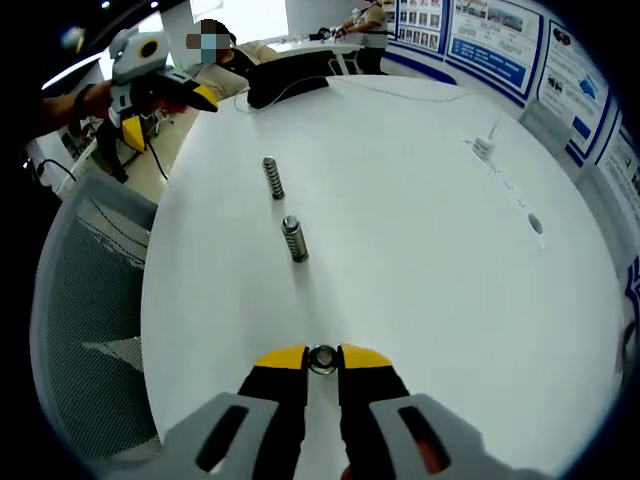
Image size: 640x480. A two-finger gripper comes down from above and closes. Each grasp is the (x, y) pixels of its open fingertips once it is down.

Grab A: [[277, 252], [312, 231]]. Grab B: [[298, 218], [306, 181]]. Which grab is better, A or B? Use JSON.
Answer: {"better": "A", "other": "misses"}

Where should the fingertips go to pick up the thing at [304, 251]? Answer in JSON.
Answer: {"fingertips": [[270, 239], [322, 247]]}

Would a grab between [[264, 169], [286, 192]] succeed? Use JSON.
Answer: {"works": true}

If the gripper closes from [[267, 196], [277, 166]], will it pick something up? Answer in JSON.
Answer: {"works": true}

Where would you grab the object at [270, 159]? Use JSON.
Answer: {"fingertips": [[257, 185], [289, 175]]}

